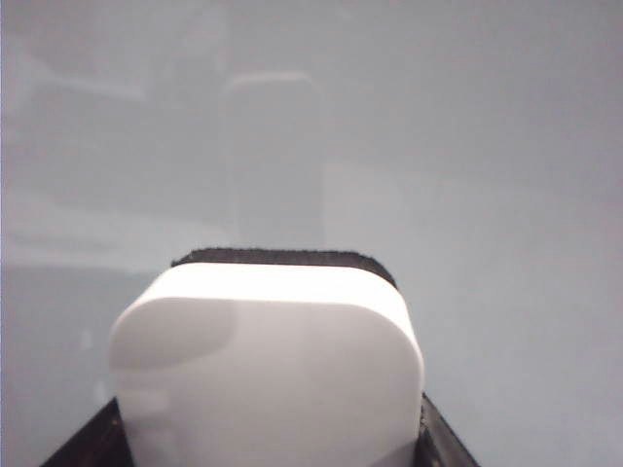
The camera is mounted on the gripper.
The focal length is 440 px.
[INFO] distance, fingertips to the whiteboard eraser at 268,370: 1.5 centimeters
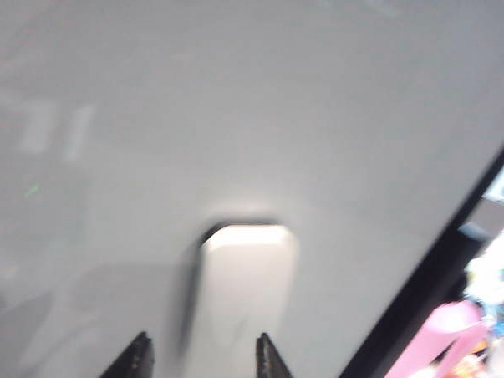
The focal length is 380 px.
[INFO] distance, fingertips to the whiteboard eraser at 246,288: 17.5 centimeters
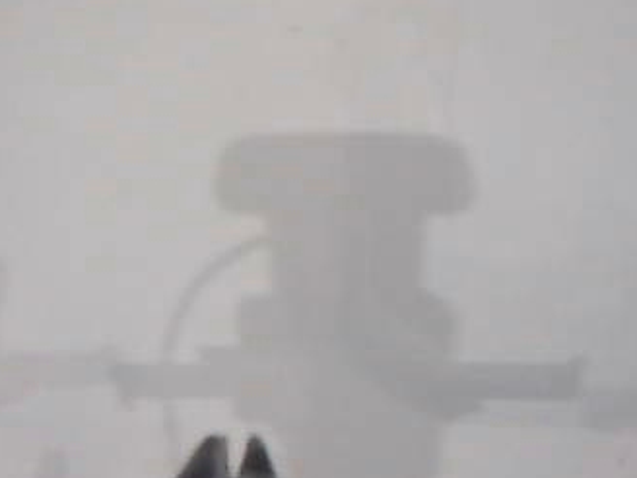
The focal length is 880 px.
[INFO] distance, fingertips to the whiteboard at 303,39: 16.3 centimeters
